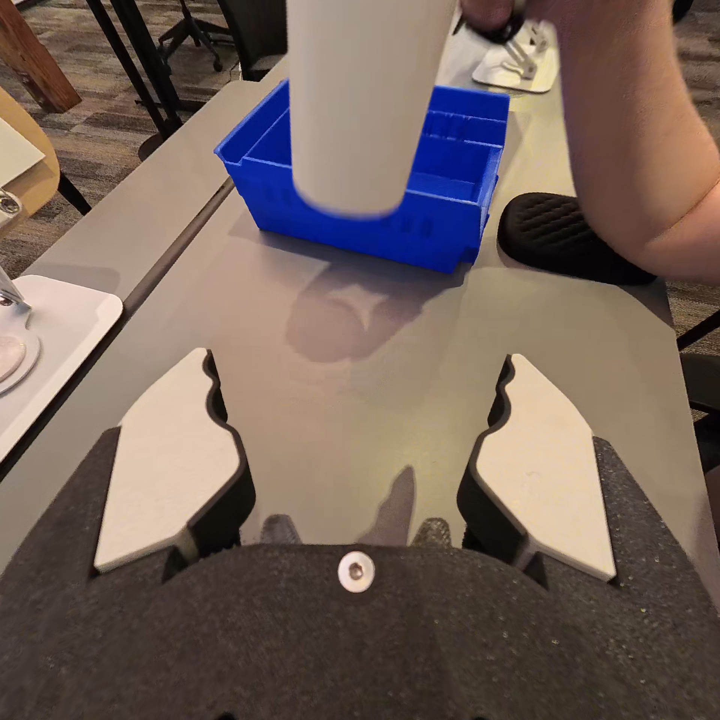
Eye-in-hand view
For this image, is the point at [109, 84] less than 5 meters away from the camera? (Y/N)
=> Y
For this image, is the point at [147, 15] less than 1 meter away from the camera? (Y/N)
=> N
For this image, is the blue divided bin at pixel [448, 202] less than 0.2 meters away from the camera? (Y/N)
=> N
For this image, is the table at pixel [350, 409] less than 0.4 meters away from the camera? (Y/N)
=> Y
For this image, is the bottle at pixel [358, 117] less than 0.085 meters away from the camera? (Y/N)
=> N
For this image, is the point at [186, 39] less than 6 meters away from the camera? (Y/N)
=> Y
